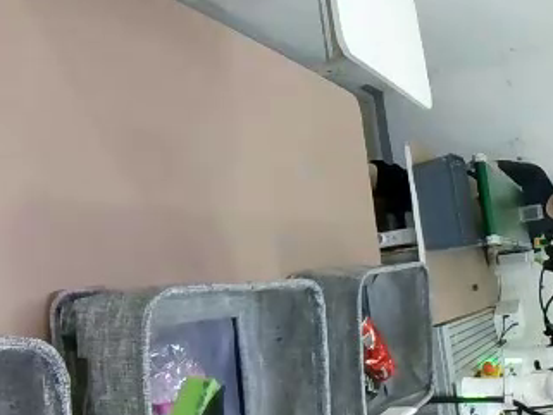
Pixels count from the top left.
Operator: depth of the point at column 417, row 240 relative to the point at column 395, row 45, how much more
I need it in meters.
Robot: 0.600 meters, approximately.
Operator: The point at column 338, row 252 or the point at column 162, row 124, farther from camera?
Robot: The point at column 338, row 252 is further away.
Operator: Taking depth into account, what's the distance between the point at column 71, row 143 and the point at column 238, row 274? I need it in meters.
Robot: My estimate is 0.268 meters.
